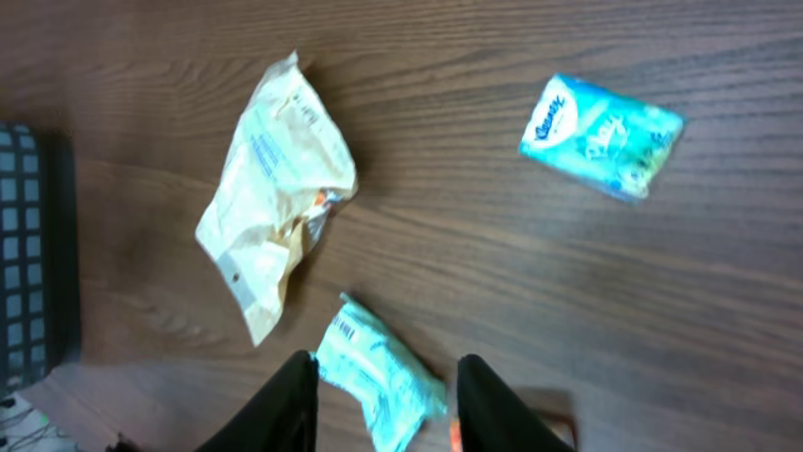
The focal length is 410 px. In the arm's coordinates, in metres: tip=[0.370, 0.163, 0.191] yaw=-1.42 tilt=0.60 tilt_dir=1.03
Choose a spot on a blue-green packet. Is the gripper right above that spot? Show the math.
Blue-green packet: pixel (600, 136)
Going straight down, the gripper lands at: (537, 262)
Offset right in the picture ≈ 0.036 m
Offset up in the picture ≈ 0.077 m
Picture right, in the arm's axes = (cos(yaw), sin(yaw)) = (cos(-1.42), sin(-1.42)) = (0.150, -0.989)
Picture up, in the arm's axes = (-sin(yaw), cos(yaw)) = (0.989, 0.150)
Move = offset right × picture right + offset up × picture up = 0.036 × (0.150, -0.989) + 0.077 × (0.989, 0.150) = (0.082, -0.024) m
Goal = tip + move = (0.370, 0.163) + (0.082, -0.024) = (0.452, 0.139) m
Distance to move = √(0.082² + (-0.024)²) = 0.085 m
Lined up (within 0.02 m)? 0.085 ≥ 0.02, so no
